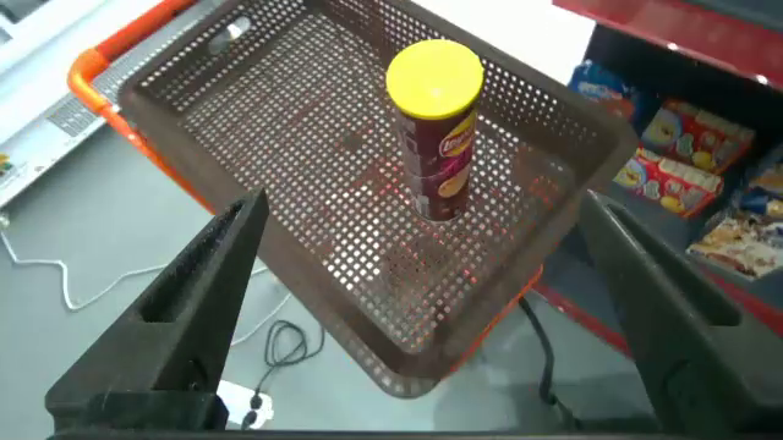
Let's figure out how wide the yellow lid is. approximately 70 millimetres
